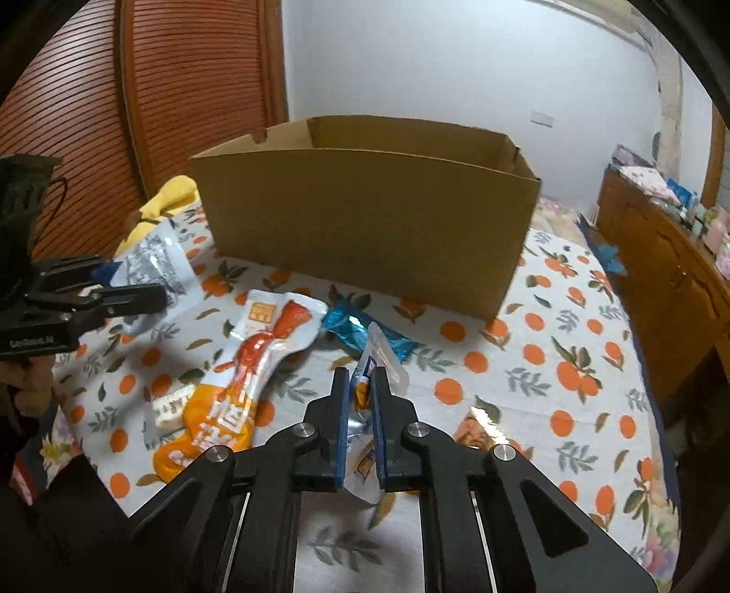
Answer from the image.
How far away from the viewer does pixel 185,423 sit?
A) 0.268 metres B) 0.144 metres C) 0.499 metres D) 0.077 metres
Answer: B) 0.144 metres
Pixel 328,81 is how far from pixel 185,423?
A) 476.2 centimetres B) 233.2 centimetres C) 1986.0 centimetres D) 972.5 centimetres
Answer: B) 233.2 centimetres
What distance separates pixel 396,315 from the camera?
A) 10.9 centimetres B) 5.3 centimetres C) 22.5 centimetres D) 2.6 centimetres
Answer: C) 22.5 centimetres
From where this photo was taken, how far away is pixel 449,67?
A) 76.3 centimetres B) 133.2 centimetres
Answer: B) 133.2 centimetres
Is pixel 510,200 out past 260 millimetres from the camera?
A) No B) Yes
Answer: A) No
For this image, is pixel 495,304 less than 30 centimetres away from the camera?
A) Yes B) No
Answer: A) Yes
